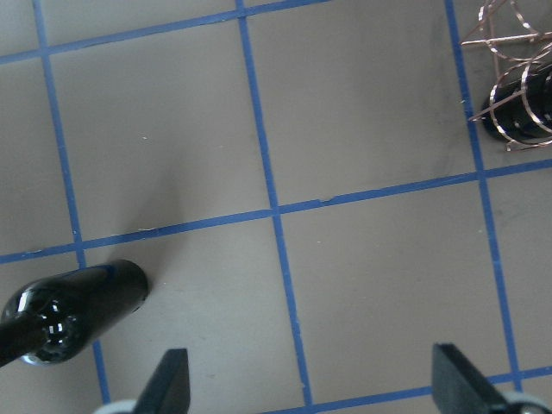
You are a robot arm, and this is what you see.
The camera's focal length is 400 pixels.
Of the bottle located at x=78, y=310 and pixel x=197, y=272, the one nearer the lens is the bottle located at x=78, y=310.
Of pixel x=270, y=171 and pixel x=489, y=392, the one nearer the lens is pixel x=489, y=392.
From the lens, the basket located at x=517, y=85 is about 0.421 meters away.
Looking through the camera, pixel x=504, y=86 is about 0.444 meters away.
As the crow flies, pixel x=270, y=171 to pixel x=489, y=392 is 0.369 meters.
